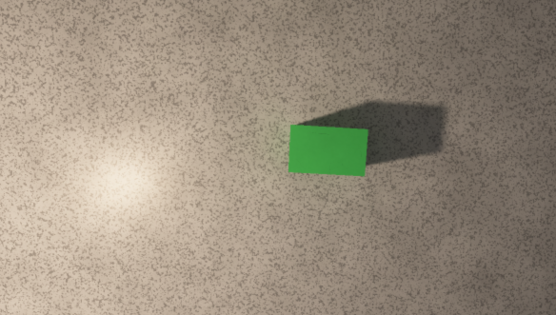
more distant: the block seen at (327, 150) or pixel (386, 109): Pixel (386, 109).
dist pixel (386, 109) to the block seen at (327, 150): 10.8 centimeters.
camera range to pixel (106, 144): 42.2 centimeters.
